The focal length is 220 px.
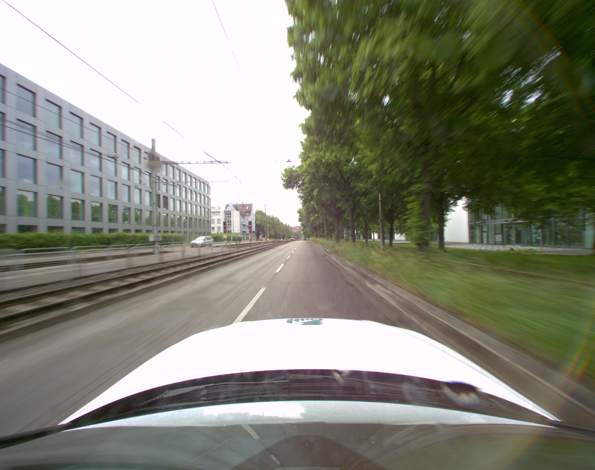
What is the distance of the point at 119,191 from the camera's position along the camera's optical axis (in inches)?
1350

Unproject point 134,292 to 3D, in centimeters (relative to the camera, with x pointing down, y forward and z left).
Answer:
(150, 572, 430)

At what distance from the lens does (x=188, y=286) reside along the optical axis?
7.02 m

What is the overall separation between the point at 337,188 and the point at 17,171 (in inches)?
1241

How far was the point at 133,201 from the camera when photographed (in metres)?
37.0

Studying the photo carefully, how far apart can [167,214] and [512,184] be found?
52.4m

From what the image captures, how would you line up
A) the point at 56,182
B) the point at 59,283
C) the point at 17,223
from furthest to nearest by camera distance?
the point at 56,182, the point at 17,223, the point at 59,283

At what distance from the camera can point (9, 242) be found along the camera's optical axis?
16.7 meters

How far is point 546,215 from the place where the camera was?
49.1 feet

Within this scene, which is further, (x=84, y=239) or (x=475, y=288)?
(x=84, y=239)

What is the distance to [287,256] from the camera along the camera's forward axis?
17504 mm

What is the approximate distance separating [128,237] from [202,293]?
92.6ft

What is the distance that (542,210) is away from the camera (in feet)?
50.9

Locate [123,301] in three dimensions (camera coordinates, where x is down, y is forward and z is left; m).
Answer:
(1.59, 5.30, 4.24)

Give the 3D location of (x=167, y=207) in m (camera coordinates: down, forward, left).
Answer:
(-5.35, 46.40, 27.99)

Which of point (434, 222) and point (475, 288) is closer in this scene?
point (475, 288)

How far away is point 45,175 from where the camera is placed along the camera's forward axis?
24.5m

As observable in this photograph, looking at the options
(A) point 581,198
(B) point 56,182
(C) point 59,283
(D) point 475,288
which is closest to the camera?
(D) point 475,288

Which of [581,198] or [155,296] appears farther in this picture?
[581,198]

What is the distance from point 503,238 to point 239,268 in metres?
40.1

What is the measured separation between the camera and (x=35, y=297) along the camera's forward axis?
568 cm

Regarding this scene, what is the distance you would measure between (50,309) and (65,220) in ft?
104

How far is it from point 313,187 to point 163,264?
12286mm
